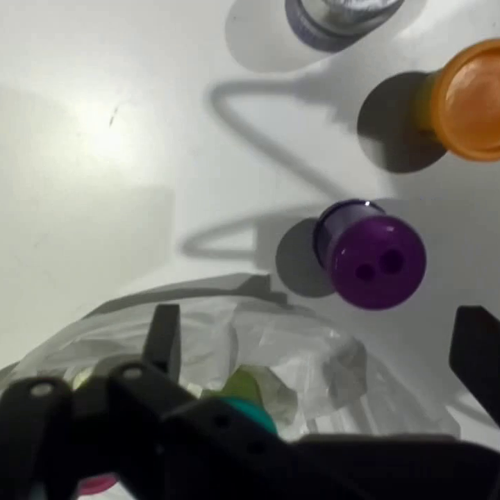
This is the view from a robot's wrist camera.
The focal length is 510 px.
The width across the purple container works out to 4 cm.
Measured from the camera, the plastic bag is 27 cm away.
